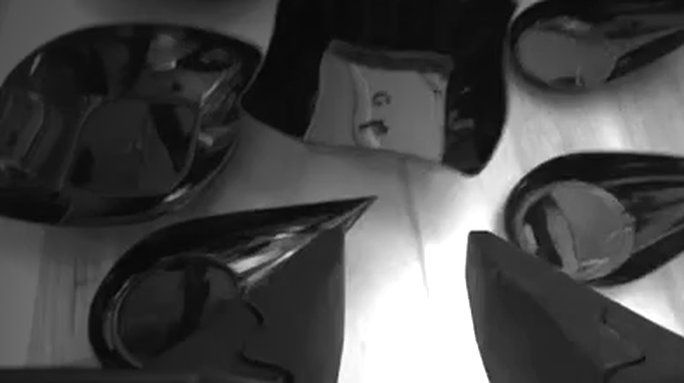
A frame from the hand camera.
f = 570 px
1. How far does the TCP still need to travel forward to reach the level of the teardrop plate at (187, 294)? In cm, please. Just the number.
6.5
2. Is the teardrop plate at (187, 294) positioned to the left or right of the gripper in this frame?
left
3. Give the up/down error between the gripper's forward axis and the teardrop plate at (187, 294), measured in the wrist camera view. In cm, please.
down 5.4
